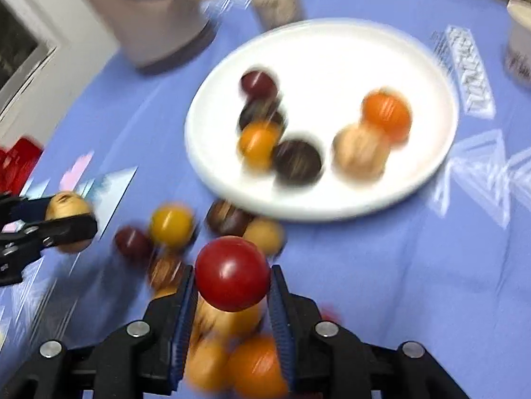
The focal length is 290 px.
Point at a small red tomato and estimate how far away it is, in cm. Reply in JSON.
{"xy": [231, 270], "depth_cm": 10.6}
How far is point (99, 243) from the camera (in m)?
0.295
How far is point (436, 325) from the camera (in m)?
0.145
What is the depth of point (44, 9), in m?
0.902
